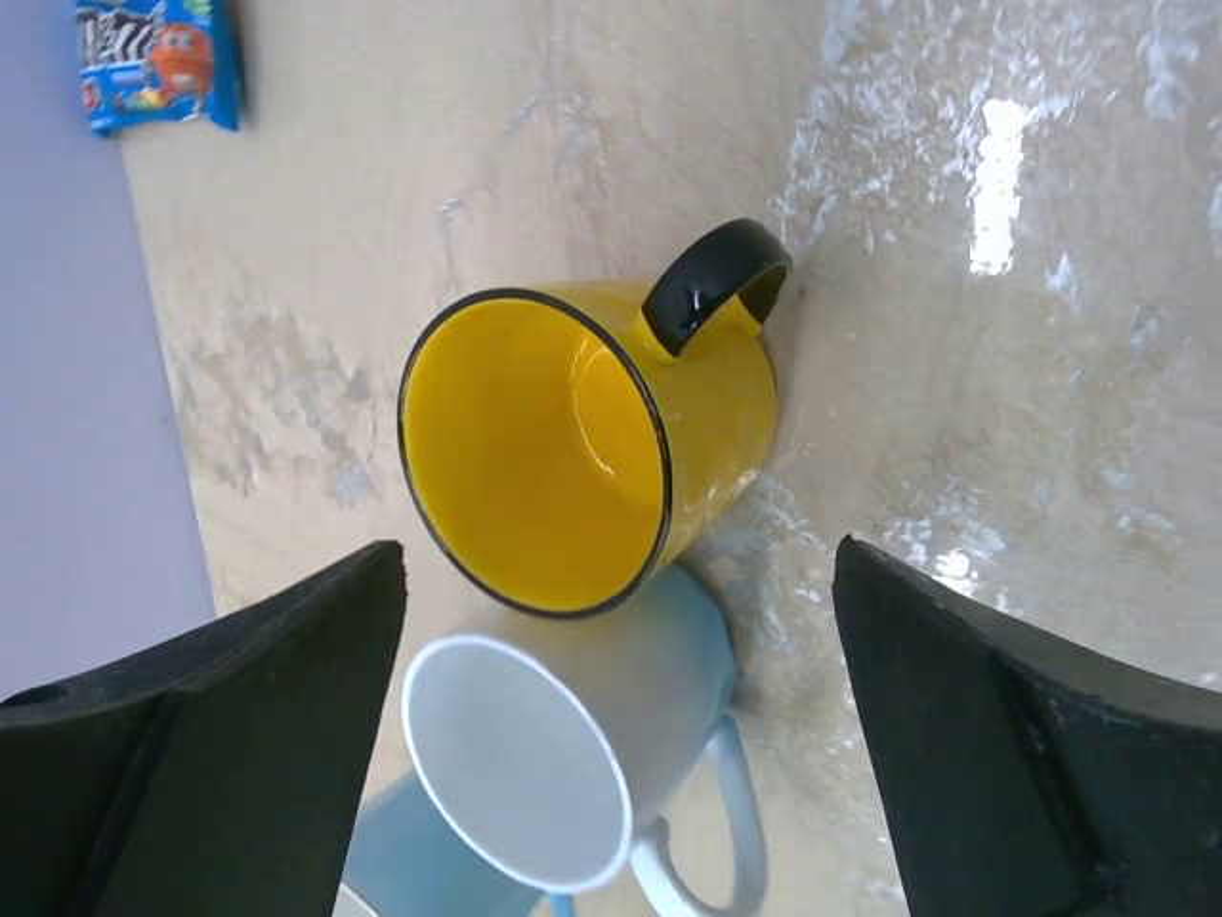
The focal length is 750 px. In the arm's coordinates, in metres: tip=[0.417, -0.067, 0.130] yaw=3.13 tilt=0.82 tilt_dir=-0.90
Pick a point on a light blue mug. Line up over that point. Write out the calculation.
Light blue mug: pixel (384, 849)
Going straight down, the gripper lands at: (821, 447)
Gap right in the picture ≈ -0.114 m
Gap up in the picture ≈ -0.145 m
Picture right, in the arm's axes = (cos(yaw), sin(yaw)) = (cos(3.13), sin(3.13)) = (-1.000, 0.012)
Picture up, in the arm's axes = (-sin(yaw), cos(yaw)) = (-0.012, -1.000)
Move = gap right × picture right + gap up × picture up = -0.114 × (-1.000, 0.012) + (-0.145) × (-0.012, -1.000) = (0.116, 0.144) m
New position = tip + move = (0.417, -0.067) + (0.116, 0.144) = (0.533, 0.077) m
Length of the move = √(0.116² + 0.144²) = 0.185 m
Already lined up (within 0.02 m)? 0.185 ≥ 0.02, so no
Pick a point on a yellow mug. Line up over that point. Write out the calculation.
Yellow mug: pixel (575, 449)
Going straight down, the gripper lands at: (821, 447)
Gap right in the picture ≈ -0.085 m
Gap up in the picture ≈ -0.010 m
Picture right, in the arm's axes = (cos(yaw), sin(yaw)) = (cos(3.13), sin(3.13)) = (-1.000, 0.012)
Picture up, in the arm's axes = (-sin(yaw), cos(yaw)) = (-0.012, -1.000)
Move = gap right × picture right + gap up × picture up = -0.085 × (-1.000, 0.012) + (-0.010) × (-0.012, -1.000) = (0.085, 0.009) m
New position = tip + move = (0.417, -0.067) + (0.085, 0.009) = (0.502, -0.058) m
Length of the move = √(0.085² + 0.009²) = 0.085 m
Already lined up (within 0.02 m)? 0.085 ≥ 0.02, so no
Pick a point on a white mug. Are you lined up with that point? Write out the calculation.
White mug: pixel (545, 755)
Going straight down, the gripper lands at: (821, 447)
Gap right in the picture ≈ -0.077 m
Gap up in the picture ≈ -0.116 m
Picture right, in the arm's axes = (cos(yaw), sin(yaw)) = (cos(3.13), sin(3.13)) = (-1.000, 0.012)
Picture up, in the arm's axes = (-sin(yaw), cos(yaw)) = (-0.012, -1.000)
Move = gap right × picture right + gap up × picture up = -0.077 × (-1.000, 0.012) + (-0.116) × (-0.012, -1.000) = (0.078, 0.115) m
New position = tip + move = (0.417, -0.067) + (0.078, 0.115) = (0.495, 0.048) m
Length of the move = √(0.078² + 0.115²) = 0.139 m
Lined up (within 0.02 m)? 0.139 ≥ 0.02, so no
